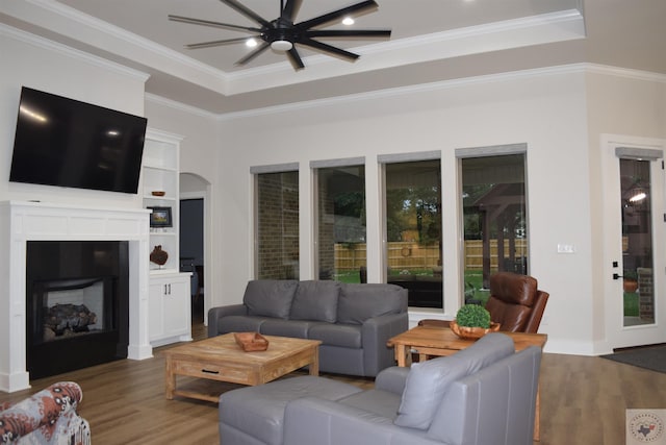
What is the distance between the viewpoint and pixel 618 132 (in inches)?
237

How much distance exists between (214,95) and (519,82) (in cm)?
394

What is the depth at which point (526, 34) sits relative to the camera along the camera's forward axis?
532 cm

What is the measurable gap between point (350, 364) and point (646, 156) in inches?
172

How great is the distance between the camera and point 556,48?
536 cm

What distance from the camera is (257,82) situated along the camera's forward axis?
22.5ft

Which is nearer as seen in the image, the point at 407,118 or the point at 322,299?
the point at 322,299

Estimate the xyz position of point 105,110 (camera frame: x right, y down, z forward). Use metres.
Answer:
(-2.43, -1.19, 5.49)

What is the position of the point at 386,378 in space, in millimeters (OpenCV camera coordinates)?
(321, 935, 3084)

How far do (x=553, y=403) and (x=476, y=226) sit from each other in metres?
2.80

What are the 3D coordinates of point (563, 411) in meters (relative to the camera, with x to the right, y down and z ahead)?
(1.73, 1.41, 3.86)

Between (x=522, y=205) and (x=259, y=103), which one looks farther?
(x=259, y=103)

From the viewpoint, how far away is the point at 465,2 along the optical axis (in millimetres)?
4957

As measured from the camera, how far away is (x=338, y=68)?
20.5ft

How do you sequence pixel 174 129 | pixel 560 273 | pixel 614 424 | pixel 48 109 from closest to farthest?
pixel 614 424
pixel 48 109
pixel 560 273
pixel 174 129

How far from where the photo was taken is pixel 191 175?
8.16 meters

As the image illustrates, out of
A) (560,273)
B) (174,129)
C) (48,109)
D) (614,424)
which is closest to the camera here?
(614,424)

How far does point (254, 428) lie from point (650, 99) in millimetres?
6031

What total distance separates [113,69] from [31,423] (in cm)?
472

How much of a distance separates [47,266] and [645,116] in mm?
6864

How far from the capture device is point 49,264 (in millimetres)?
5055

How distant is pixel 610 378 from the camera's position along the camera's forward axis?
4.74m
